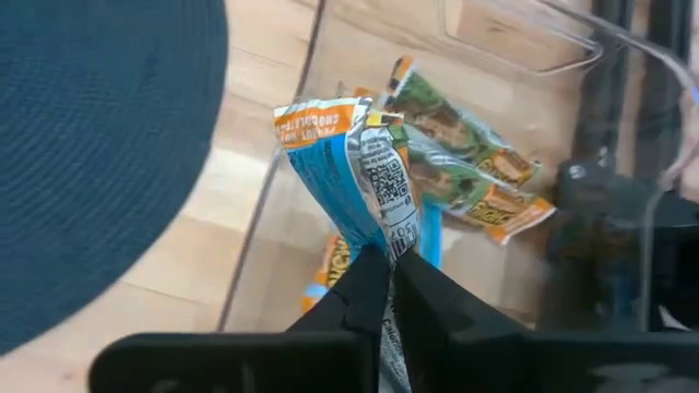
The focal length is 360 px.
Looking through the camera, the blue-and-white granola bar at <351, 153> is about 3.6 in away.
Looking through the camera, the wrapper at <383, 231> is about 3.9 in away.
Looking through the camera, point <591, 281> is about 8.2 in away.
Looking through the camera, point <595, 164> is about 9.4 in away.
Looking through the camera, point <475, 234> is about 9.0 in away.
